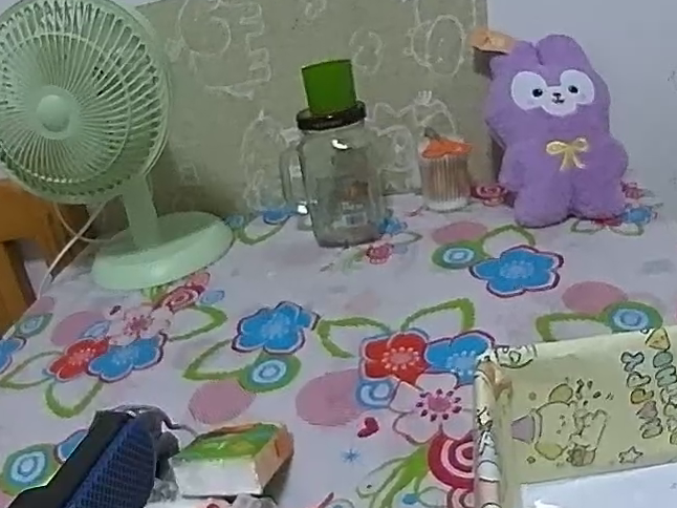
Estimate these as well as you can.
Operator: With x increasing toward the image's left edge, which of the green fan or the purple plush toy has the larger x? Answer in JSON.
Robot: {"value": "the green fan"}
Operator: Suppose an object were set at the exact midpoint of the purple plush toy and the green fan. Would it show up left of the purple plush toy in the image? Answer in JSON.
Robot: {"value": "yes"}
